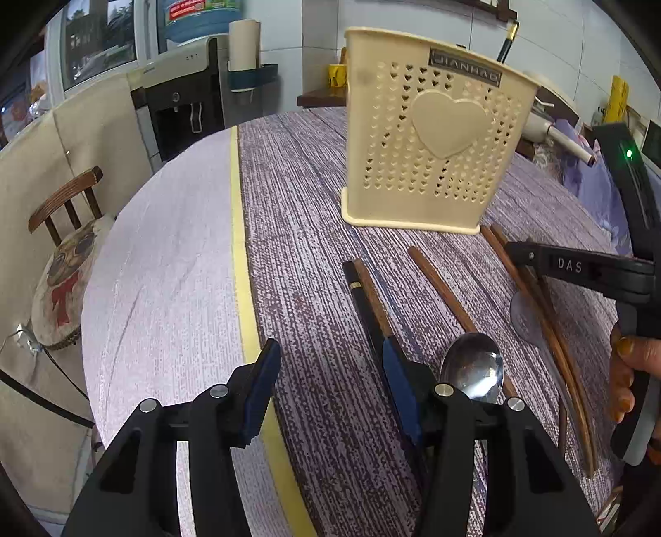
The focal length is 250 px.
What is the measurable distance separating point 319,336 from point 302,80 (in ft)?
2.857

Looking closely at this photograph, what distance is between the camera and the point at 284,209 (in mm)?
218

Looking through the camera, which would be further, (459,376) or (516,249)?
(516,249)

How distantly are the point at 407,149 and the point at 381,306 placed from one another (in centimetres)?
10.8

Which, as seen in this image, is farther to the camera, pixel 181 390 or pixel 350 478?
pixel 181 390

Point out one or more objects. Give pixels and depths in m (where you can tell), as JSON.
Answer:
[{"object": "black chopstick", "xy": [363, 298], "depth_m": 0.159}, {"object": "wooden chair", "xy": [67, 196]}, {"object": "cream perforated utensil holder", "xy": [434, 152], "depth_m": 0.150}, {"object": "steel spoon", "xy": [475, 367], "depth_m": 0.107}]

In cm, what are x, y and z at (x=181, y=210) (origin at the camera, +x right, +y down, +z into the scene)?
(-15.3, -6.9, 22.1)

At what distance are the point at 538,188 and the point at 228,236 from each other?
0.470 meters

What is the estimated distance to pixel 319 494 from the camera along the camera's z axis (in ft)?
0.280

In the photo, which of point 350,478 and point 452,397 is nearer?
point 452,397

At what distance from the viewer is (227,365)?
0.127 meters

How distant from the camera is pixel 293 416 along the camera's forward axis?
112 millimetres

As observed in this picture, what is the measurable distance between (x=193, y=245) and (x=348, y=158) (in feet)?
0.464

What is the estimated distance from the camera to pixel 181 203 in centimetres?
22.8

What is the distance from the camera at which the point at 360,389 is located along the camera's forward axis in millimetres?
122

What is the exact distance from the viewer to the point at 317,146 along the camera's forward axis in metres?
0.314

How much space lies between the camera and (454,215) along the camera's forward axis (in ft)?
0.636

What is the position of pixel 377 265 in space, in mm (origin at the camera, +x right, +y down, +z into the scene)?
(33, -8, 177)
